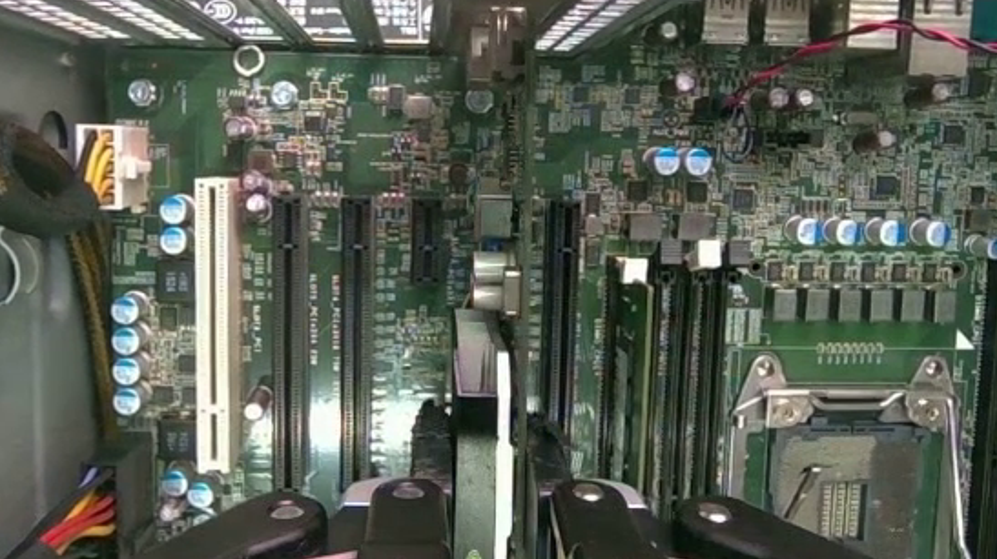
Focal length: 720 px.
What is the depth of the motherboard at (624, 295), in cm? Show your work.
True size ≈ 27.5 cm
Opposite edges: (114, 263), (985, 319)
Size in the image = √((985 - 114)² + (319 - 263)²) = 873 px
Distance from the camera = focal length · true size / size in the image = 720 · 27.5 / 873 = 22.7 cm
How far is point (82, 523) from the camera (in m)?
0.19
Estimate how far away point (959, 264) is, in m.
0.23
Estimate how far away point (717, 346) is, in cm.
22.4
